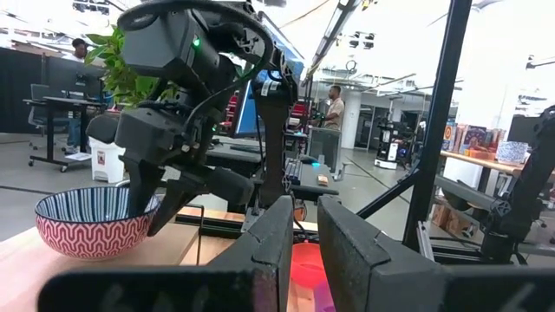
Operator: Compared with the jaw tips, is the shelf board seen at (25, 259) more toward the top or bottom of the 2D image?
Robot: The shelf board seen at (25, 259) is closer to the bottom edge than the jaw tips.
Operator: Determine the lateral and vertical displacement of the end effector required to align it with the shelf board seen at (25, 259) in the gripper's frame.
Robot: Lining up the fingers on the shelf board seen at (25, 259) means moving them 0.278 m left and 0.144 m down.
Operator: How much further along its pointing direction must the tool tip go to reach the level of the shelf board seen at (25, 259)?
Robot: The approach-axis offset between the TCP and the shelf board seen at (25, 259) is 0.141 m.
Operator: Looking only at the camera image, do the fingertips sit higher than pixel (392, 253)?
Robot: Yes.
